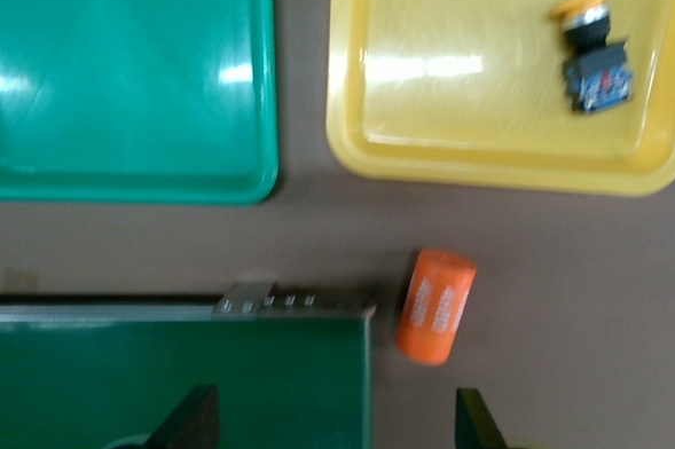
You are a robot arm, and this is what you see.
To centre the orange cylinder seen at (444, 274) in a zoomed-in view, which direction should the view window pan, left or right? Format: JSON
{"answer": "right"}
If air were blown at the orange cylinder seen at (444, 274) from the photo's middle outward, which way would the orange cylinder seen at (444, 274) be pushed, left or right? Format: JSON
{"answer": "right"}
